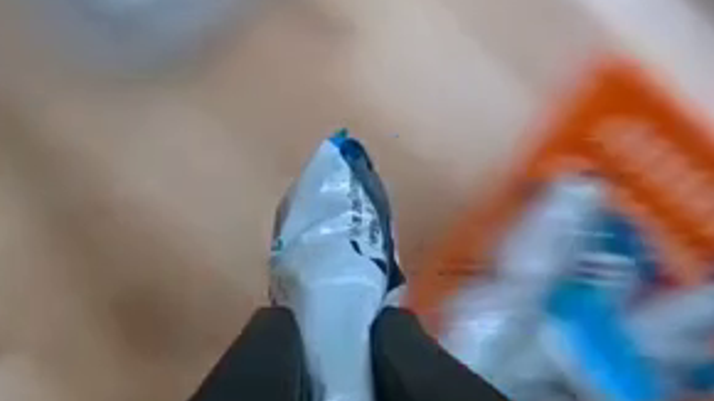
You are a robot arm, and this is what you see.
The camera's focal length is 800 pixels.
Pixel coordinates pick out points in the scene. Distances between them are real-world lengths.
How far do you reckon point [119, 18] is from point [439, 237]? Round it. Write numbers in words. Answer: Twelve centimetres
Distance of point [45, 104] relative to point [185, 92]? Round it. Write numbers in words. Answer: Four centimetres
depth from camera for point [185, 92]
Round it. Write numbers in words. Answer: Twenty-five centimetres
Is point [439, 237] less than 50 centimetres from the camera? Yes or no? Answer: Yes
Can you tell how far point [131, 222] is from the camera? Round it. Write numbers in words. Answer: Twenty-three centimetres
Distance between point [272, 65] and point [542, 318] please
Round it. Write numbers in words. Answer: Twelve centimetres
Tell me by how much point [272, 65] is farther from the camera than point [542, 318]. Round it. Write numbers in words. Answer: Five centimetres
